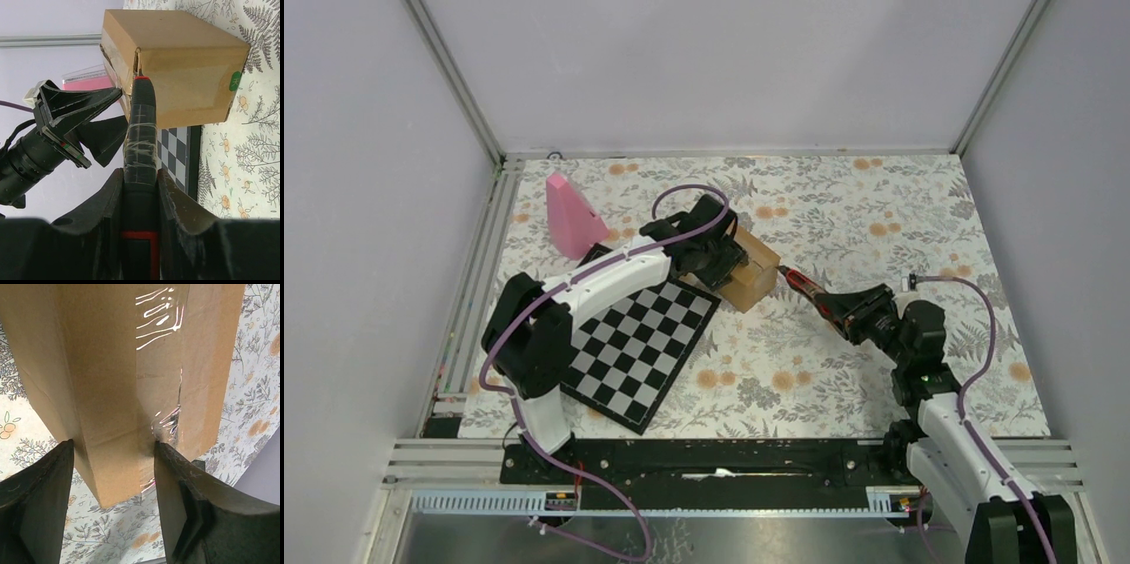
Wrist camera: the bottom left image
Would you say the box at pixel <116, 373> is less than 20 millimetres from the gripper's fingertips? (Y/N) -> N
